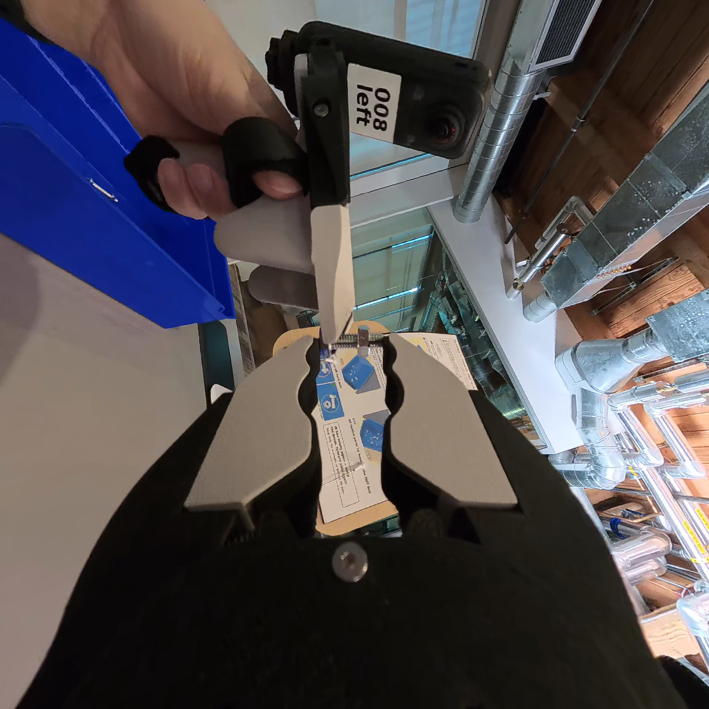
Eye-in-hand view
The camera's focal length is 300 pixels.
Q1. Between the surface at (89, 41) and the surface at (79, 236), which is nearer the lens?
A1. The surface at (89, 41)

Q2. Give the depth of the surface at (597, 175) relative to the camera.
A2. 256.1 centimetres

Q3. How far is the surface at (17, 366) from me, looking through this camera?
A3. 23.1 centimetres

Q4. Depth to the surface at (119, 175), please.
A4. 40.3 centimetres

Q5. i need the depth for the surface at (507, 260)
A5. 321.4 centimetres

